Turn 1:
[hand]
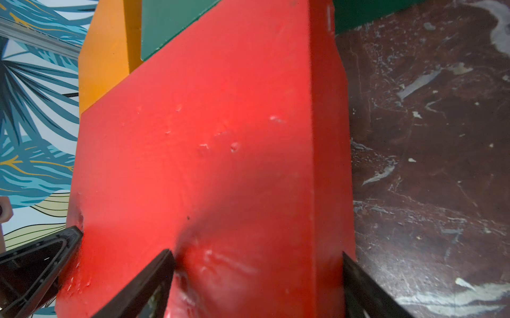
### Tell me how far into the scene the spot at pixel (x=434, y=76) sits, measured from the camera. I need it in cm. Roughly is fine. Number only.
16

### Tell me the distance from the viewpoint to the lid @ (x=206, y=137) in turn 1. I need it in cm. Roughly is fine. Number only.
9

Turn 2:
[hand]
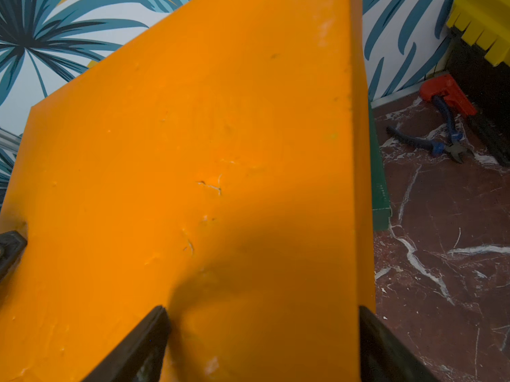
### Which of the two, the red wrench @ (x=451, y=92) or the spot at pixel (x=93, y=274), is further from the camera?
red wrench @ (x=451, y=92)

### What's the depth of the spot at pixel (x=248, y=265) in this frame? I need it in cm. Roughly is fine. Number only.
9

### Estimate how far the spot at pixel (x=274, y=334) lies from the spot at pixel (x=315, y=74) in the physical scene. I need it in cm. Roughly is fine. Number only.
9

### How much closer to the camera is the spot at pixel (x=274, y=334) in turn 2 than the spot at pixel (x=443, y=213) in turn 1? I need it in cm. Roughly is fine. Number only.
8

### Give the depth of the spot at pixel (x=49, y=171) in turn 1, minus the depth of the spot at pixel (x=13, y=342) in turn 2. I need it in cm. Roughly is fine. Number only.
35

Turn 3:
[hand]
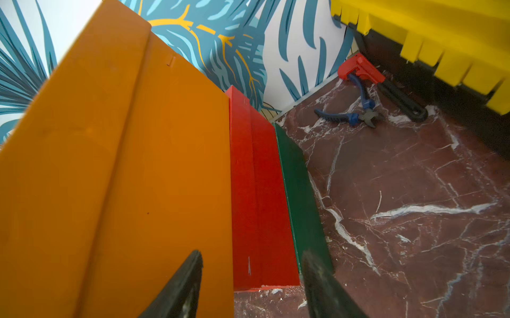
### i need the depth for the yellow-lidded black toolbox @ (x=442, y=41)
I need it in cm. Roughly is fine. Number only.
18

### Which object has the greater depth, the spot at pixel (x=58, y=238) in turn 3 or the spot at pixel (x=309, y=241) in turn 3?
spot at pixel (x=309, y=241) in turn 3

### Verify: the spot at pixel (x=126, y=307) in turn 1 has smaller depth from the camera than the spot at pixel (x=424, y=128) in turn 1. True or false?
true

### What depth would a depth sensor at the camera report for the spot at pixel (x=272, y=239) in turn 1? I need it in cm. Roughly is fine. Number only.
6

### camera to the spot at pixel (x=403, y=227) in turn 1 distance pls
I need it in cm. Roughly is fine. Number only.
17

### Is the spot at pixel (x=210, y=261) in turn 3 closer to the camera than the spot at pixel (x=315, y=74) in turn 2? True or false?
false

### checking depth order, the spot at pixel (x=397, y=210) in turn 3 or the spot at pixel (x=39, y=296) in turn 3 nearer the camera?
spot at pixel (x=39, y=296) in turn 3

